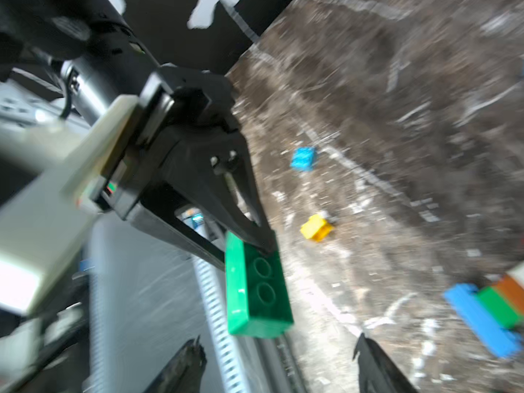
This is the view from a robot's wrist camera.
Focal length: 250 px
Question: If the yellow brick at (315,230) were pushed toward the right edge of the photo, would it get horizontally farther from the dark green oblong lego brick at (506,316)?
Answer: no

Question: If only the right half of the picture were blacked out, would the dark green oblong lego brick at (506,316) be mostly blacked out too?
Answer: yes

